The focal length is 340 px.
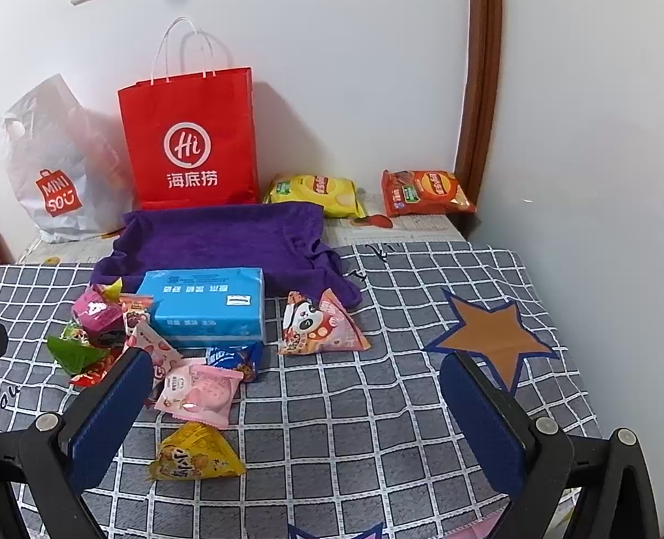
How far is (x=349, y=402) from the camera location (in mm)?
324

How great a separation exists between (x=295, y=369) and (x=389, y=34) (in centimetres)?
62.0

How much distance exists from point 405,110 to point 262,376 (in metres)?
0.59

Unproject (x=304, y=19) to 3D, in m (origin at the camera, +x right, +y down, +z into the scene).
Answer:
(-0.039, -0.462, 0.500)

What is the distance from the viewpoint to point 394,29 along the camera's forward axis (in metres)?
0.53

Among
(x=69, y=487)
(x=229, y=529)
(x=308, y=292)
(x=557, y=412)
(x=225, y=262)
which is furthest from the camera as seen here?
(x=225, y=262)

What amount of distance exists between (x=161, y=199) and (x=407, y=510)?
613mm

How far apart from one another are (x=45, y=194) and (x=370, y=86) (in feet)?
2.24

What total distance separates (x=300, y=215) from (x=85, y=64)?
548mm

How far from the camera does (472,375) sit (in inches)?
3.56

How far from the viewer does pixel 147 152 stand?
502mm

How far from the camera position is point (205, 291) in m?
0.36

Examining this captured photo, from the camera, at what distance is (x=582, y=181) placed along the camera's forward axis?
0.41m

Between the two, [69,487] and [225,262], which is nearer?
[69,487]

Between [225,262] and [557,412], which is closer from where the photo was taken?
[557,412]

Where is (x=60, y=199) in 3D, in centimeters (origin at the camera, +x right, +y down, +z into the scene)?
(-50.2, -12.6, 46.9)

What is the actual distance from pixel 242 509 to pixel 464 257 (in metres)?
0.49

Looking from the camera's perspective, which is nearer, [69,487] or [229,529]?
[69,487]

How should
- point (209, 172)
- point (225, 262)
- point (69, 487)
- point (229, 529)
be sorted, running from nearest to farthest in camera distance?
point (69, 487) → point (229, 529) → point (225, 262) → point (209, 172)

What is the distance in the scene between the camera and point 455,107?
0.66 meters

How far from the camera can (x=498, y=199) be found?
2.153 ft

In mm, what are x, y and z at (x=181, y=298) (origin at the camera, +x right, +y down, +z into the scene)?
(-168, 34, 353)

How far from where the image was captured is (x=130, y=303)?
31.6cm
